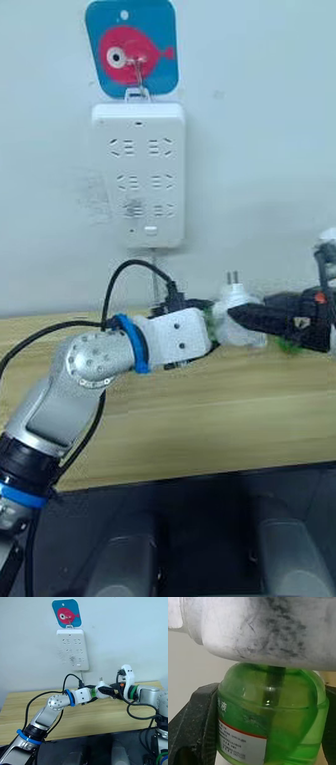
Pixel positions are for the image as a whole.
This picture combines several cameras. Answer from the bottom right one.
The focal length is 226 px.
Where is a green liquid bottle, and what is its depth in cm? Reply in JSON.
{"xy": [268, 725], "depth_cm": 7.0}
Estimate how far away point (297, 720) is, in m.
0.070
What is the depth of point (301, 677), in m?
0.070
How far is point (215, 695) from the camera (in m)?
0.083
